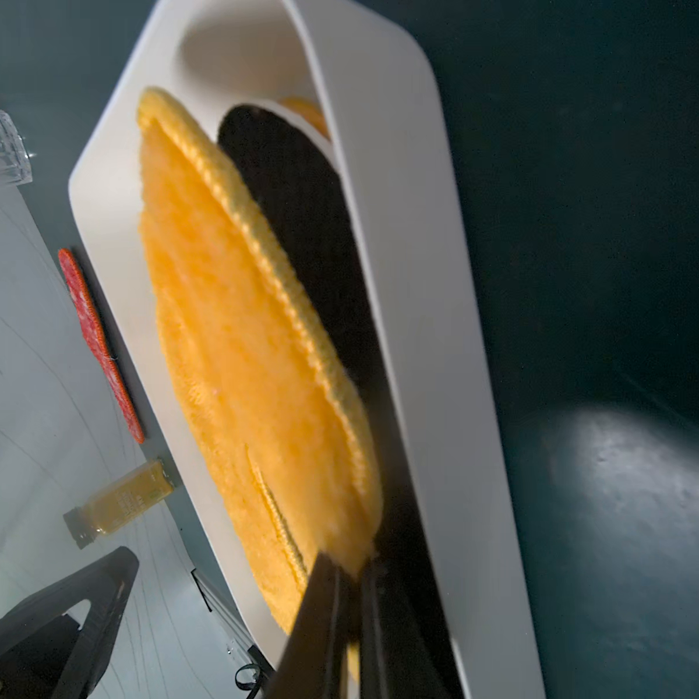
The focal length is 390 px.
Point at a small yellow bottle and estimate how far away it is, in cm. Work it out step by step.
Location: (144, 486)
Edges: (107, 485), (130, 520)
Apparent size = sqrt((130 - 107)^2 + (520 - 485)^2) = 42 px
True size ≈ 4.7 cm
Distance = focal length * true size / apparent size = 390 * 4.7 / 42 = 43.6 cm
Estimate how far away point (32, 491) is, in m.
0.559
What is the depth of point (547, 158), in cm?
7.9
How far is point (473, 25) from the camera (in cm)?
8.0
